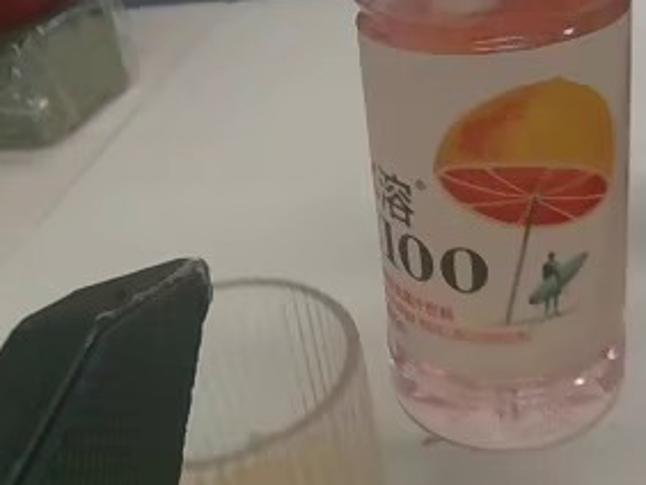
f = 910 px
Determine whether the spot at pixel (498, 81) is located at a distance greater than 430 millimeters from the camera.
Nope.
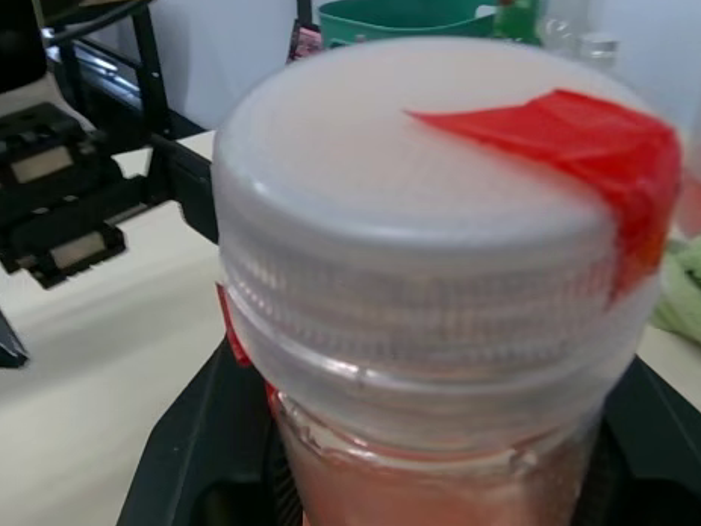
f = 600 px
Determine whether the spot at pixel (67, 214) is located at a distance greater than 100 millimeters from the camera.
Yep.
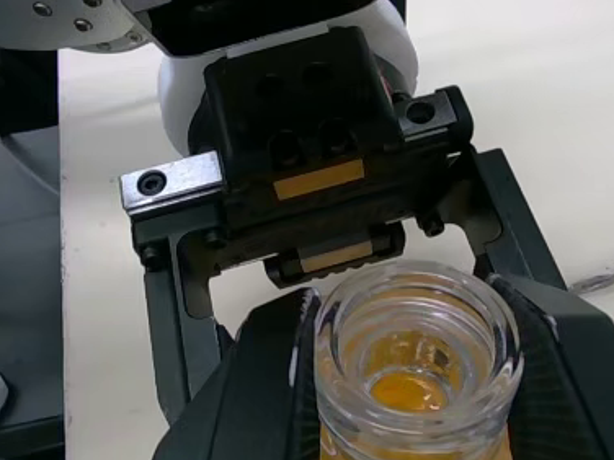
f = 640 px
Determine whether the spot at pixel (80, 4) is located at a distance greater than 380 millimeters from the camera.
Nope.
